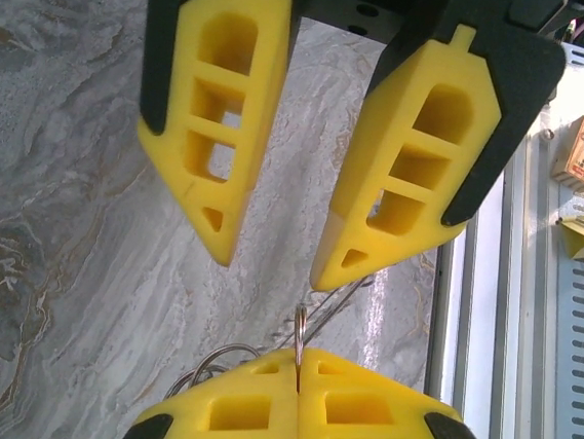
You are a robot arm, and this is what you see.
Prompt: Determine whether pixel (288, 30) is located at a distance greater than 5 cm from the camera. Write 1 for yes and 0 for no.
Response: 1

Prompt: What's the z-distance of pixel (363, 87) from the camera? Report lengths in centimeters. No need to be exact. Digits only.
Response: 33

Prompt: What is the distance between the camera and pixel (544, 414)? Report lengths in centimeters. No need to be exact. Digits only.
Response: 28

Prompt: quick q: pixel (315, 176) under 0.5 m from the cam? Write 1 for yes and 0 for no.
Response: 1

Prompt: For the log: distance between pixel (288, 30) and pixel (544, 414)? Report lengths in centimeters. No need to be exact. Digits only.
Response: 32

